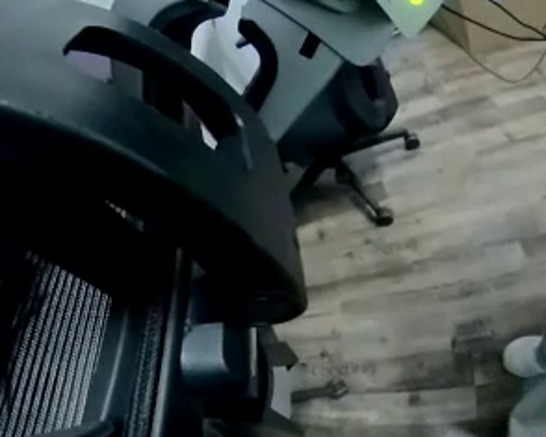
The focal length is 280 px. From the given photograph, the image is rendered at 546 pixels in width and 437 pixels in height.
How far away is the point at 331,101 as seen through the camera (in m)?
0.87

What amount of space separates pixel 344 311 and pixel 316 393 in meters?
0.32

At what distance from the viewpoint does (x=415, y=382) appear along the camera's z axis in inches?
32.80

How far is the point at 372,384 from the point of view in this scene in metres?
0.88

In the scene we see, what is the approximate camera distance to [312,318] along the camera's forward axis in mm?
1097

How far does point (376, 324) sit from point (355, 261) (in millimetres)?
265

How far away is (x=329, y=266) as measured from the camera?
1.20m

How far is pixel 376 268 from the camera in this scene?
3.655 ft

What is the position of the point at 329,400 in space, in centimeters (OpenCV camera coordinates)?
(23.8, 60.5, 89.0)

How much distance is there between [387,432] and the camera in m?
0.77

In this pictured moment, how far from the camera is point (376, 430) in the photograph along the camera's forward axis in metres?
0.78

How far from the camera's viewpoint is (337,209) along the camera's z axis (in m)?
1.35

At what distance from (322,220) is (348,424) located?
0.84 metres

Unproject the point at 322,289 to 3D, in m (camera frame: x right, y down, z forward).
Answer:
(0.205, 0.274, 1.157)

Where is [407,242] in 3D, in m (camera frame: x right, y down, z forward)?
(0.515, 0.075, 1.122)
